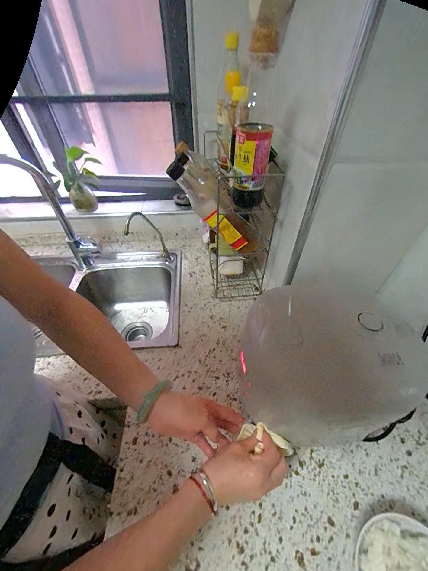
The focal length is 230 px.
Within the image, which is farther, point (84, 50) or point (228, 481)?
point (84, 50)

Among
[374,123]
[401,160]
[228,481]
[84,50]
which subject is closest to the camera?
[374,123]

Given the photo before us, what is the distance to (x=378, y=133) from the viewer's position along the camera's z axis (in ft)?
0.95

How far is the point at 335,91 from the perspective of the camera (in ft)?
0.80

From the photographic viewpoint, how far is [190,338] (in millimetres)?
579

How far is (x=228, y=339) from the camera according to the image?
0.58 m

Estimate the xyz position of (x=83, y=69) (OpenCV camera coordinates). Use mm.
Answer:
(-955, -1576, 1669)

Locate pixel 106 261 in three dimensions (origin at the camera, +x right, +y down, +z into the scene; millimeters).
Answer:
(-379, -83, 795)

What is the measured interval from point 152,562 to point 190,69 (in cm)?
92.1

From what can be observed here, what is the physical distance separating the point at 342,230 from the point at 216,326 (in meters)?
0.37

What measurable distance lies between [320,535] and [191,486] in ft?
0.73

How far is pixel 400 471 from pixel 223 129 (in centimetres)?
79.1

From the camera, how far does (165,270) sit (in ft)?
2.62

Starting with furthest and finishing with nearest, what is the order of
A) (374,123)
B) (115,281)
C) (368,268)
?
(115,281)
(368,268)
(374,123)

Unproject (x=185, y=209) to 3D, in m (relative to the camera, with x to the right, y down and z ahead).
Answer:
(-0.103, -0.272, 0.820)

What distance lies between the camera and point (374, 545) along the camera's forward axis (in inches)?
11.78

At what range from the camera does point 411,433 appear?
432 mm

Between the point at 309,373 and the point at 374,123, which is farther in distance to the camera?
the point at 309,373

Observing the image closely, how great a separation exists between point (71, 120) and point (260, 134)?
4.923 ft

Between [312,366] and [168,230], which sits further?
[168,230]

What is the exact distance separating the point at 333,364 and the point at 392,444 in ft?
0.68

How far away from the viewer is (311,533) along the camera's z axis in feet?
1.12

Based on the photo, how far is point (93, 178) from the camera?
0.79 metres
